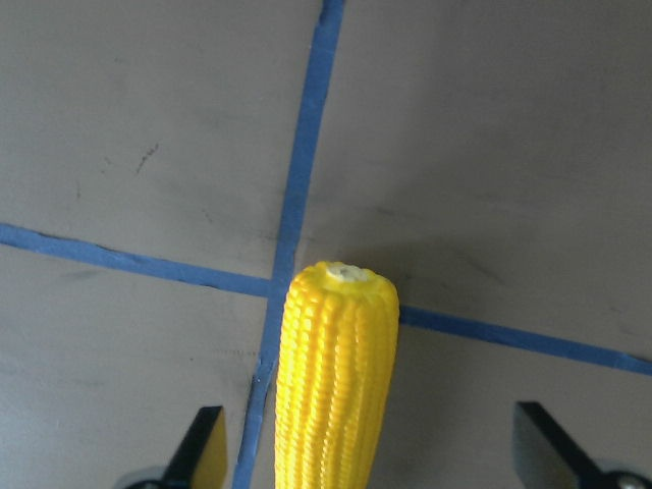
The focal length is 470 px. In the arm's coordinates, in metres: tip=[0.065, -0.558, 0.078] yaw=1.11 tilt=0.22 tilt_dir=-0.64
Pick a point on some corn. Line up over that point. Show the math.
Corn: at (340, 318)
Going straight down, the gripper lands at: (362, 358)
Error right in the image ≈ -0.010 m
Error up in the image ≈ 0.017 m
Image right, in the arm's axes = (cos(yaw), sin(yaw)) = (cos(1.11), sin(1.11)) = (0.445, 0.896)
Image up, in the arm's axes = (-sin(yaw), cos(yaw)) = (-0.896, 0.445)
Move = error right · image right + error up · image up = -0.010 · (0.445, 0.896) + 0.017 · (-0.896, 0.445) = (-0.020, -0.001) m
Target = tip + move = (0.065, -0.558) + (-0.020, -0.001) = (0.045, -0.559) m
Length of the move = √((-0.020)² + (-0.001)²) = 0.02002 m
Lined up before moving (within 0.02 m)? 0.02002 ≥ 0.02, so no
